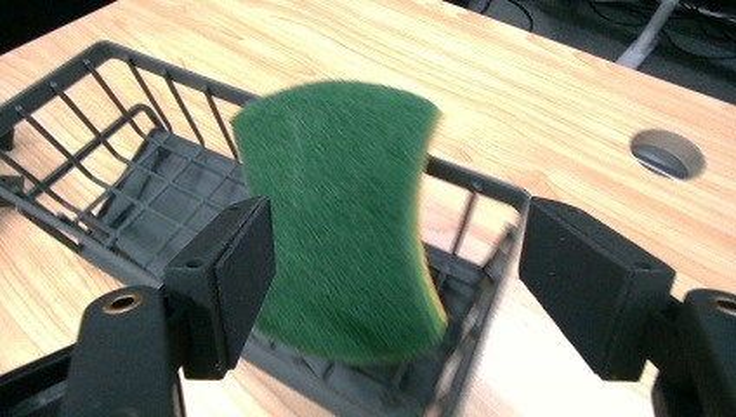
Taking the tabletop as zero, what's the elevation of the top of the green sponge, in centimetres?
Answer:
13.1cm.
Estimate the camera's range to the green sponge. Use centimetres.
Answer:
12.8cm.
